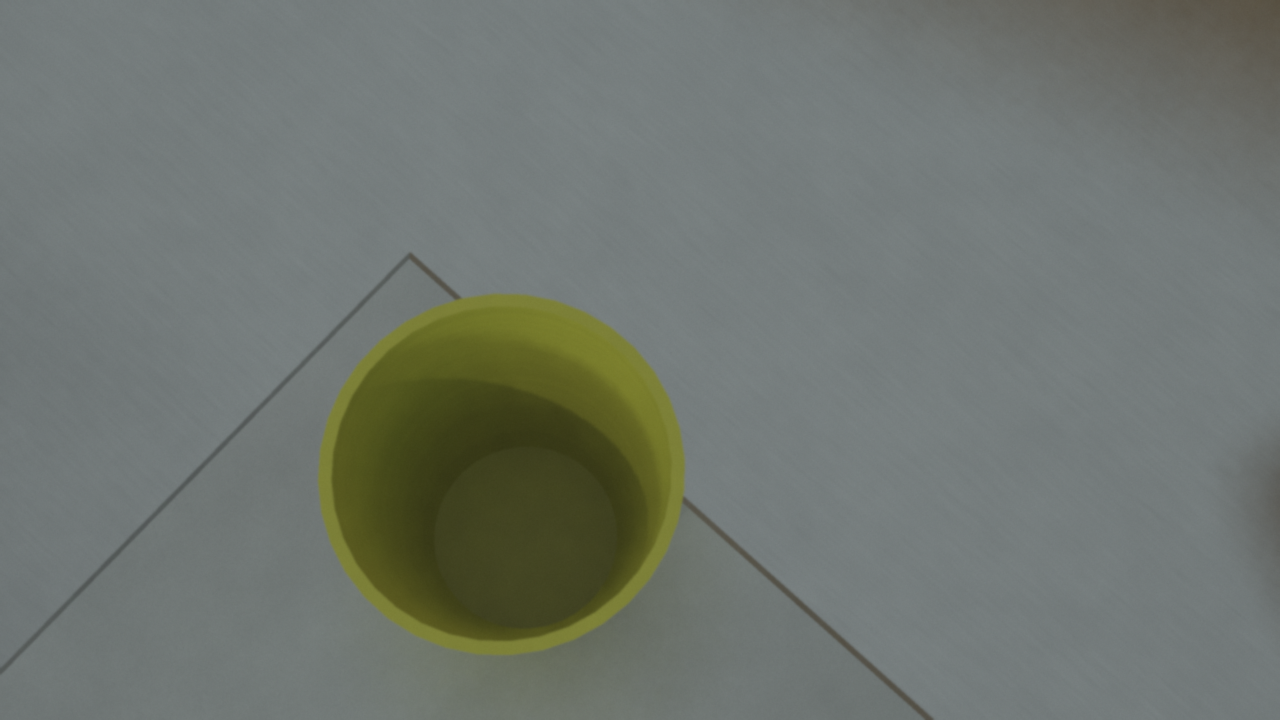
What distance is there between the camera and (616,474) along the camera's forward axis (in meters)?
0.47

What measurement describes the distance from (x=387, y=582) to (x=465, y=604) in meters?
0.09

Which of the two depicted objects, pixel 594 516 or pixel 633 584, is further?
pixel 594 516

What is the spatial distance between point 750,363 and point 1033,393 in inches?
8.82

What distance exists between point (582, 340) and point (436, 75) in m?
1.08

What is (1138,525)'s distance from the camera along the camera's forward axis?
137.2cm

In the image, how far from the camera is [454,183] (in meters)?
1.43

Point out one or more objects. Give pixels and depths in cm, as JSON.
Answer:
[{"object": "cup", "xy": [501, 474], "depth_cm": 49.5}]

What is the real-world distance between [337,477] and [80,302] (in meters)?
1.08

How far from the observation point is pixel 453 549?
0.49 metres

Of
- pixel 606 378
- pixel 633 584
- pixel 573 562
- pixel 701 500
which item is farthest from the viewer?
pixel 701 500

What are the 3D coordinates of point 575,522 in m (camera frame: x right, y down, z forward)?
(-0.018, 0.045, 0.492)

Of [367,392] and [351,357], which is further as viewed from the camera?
[351,357]

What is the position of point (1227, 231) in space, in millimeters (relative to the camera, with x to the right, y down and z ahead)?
(474, -104, 1430)

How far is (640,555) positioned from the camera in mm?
411

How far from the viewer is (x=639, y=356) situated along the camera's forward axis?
397 millimetres

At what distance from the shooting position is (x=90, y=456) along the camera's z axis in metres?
1.38

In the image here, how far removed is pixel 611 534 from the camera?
19.35 inches
